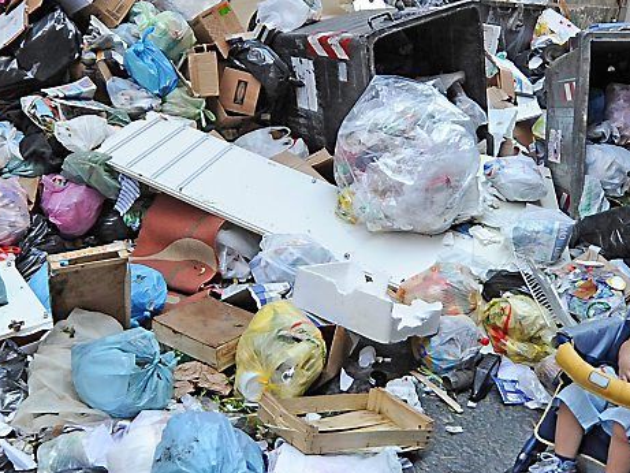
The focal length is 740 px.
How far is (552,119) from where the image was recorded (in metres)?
4.32

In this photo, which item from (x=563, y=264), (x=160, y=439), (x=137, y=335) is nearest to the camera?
(x=160, y=439)

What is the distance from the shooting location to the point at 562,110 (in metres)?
4.18

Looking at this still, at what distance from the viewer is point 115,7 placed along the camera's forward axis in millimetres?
4846

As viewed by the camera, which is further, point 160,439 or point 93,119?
point 93,119

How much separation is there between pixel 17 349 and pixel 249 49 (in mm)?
2498

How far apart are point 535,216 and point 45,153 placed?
2.66m

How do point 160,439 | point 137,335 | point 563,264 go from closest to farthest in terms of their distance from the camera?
point 160,439 → point 137,335 → point 563,264

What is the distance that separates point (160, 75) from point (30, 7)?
2.89 feet

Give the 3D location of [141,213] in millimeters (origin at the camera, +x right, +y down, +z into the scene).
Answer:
(-917, -125, 4049)

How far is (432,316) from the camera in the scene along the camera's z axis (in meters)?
3.04

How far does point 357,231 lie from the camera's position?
381 centimetres

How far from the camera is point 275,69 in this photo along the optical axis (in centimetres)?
469

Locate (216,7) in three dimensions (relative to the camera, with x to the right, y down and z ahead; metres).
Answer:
(-0.68, -1.60, 5.17)

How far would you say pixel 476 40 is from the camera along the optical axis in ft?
16.6

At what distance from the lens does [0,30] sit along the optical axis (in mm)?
4550

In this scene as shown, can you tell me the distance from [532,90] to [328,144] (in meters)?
2.17

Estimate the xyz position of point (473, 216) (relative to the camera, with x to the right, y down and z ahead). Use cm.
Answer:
(86, -11, 393)

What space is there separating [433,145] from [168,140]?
57.0 inches

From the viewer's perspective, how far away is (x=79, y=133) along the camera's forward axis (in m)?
4.03

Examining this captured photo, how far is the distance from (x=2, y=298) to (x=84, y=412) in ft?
2.47

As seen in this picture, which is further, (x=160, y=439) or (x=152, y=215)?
(x=152, y=215)

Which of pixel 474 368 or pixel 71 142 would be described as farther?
pixel 71 142
